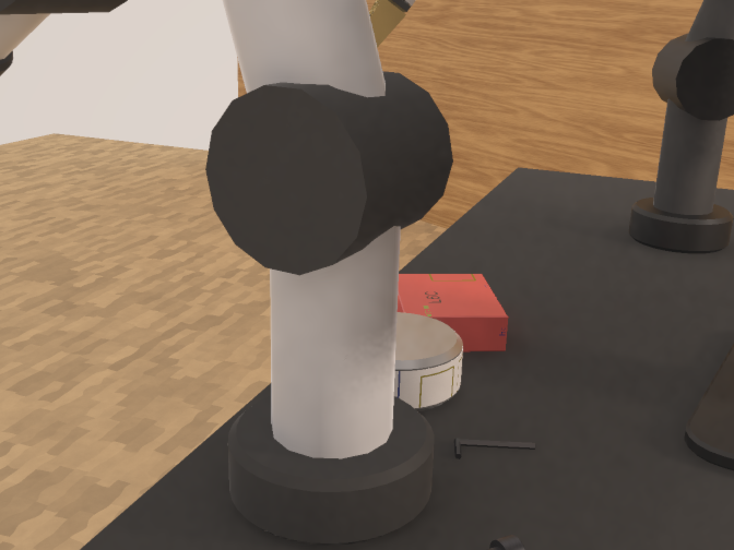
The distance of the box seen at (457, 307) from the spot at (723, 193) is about 0.64 meters.
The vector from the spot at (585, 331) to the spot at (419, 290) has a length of 0.13 meters.
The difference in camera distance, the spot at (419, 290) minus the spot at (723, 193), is -0.45 meters.
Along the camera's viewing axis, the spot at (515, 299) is 0.70 meters out.
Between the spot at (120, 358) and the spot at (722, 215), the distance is 2.14 meters.
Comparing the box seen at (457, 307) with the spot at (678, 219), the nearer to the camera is the box seen at (457, 307).
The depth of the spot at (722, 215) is 0.84 meters.
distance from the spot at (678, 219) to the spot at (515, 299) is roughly 0.23 meters
